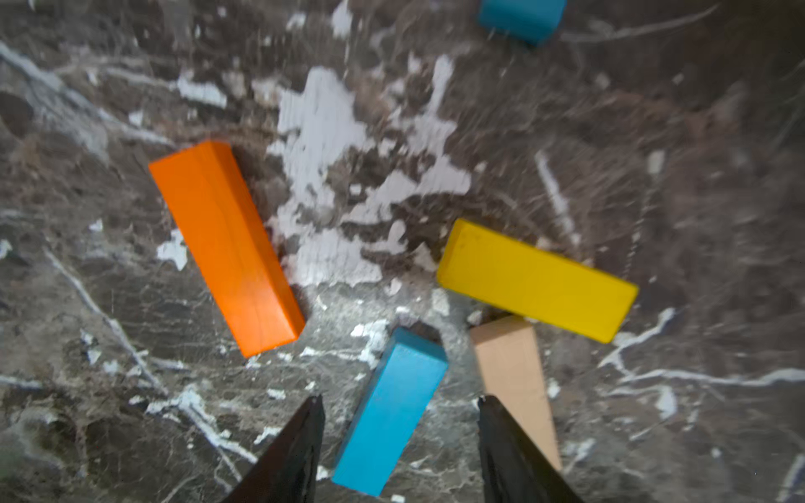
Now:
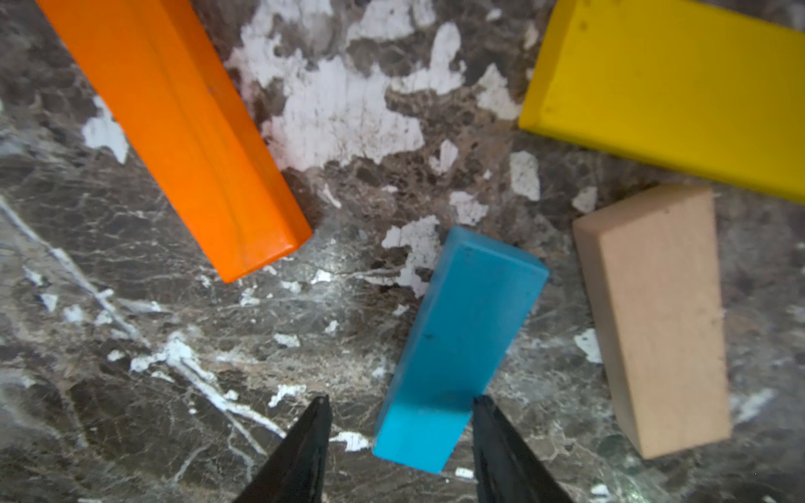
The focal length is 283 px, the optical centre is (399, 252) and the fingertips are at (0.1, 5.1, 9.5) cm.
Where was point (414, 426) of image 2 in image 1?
[363, 459]
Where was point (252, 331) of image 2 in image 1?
[251, 386]
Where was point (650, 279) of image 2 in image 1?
[505, 371]
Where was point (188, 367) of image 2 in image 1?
[194, 411]
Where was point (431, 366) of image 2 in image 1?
[377, 417]
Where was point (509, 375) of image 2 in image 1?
[430, 424]
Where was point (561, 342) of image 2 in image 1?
[463, 403]
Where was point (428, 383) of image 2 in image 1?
[374, 429]
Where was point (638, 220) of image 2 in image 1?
[495, 339]
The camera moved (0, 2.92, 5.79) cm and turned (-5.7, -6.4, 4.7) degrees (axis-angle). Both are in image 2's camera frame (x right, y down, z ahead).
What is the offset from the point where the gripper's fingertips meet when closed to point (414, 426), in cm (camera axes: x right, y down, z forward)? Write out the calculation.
Match in image 1: (363, 459)
Lens distortion: small
With the camera's turn undone = (363, 459) rotated by (5.7, 6.4, -4.7) degrees = (411, 419)
Shift in y = 419 − 426 = -7 px, too small to triangulate
Depth by eye ≈ 10.2 cm
Right of the camera ≈ 0.5 cm
Down from the camera ≈ 5.9 cm
Offset = (right, down, depth) − fingertips = (0.5, 5.9, 10.2) − (0.1, 5.1, 9.5) = (0.4, 0.8, 0.7) cm
If I closed now, would that point be between the fingertips? maybe
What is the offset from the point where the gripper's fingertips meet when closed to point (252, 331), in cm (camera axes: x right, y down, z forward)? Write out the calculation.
Match in image 1: (251, 386)
Lens distortion: small
With the camera's turn undone = (251, 386) rotated by (5.7, 6.4, -4.7) degrees = (303, 357)
Shift in x = 303 − 252 = 51 px
Pixels from centre = 303 − 399 = -96 px
Depth = (focal length × move right − pixels from centre × move ahead) ÷ shift = (283 × 0 − (-96) × 5.79) ÷ 51 = (0 − (-555.84)) ÷ 51 = 555.84 ÷ 51 = 10.9 cm
Right of the camera = (x − centre x) × depth ÷ focal length = (252 − 399) × 10.9 ÷ 283 = -5.7 cm
Down from the camera = (y − centre y) × depth ÷ focal length = (331 − 252) × 10.9 ÷ 283 = 3.0 cm
Offset = (right, down, depth) − fingertips = (-5.7, 3.0, 10.9) − (0.1, 5.1, 9.5) = (-5.8, -2.1, 1.4) cm
If I closed now, would that point be between the fingertips? no
